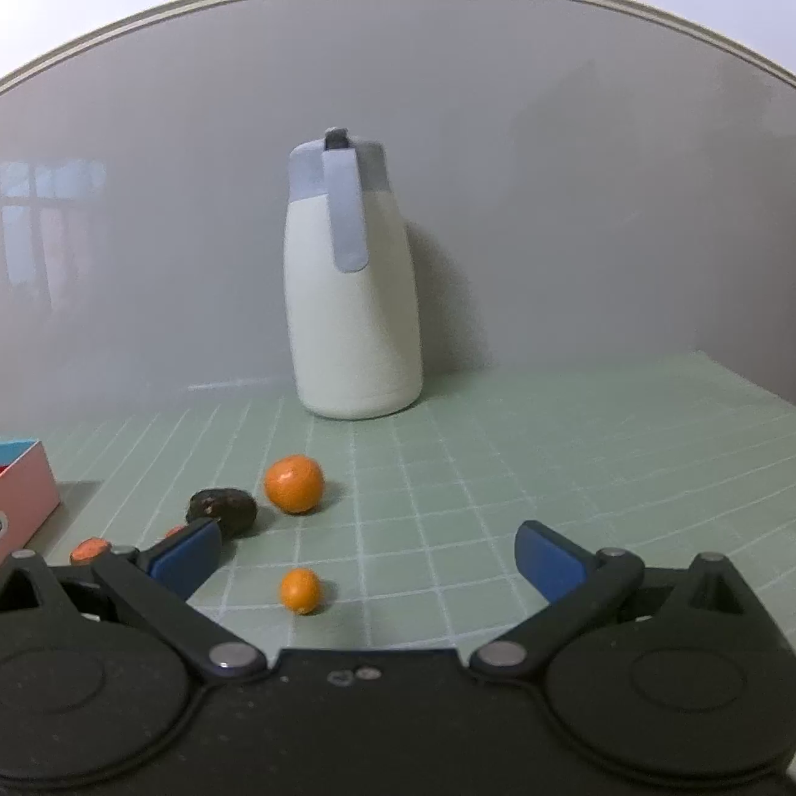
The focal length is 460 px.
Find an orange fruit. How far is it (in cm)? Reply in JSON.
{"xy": [293, 482], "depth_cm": 27.3}
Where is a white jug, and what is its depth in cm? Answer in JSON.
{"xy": [351, 297], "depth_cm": 37.8}
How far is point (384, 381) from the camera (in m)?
0.413
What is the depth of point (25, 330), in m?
0.500
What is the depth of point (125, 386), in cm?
53.2
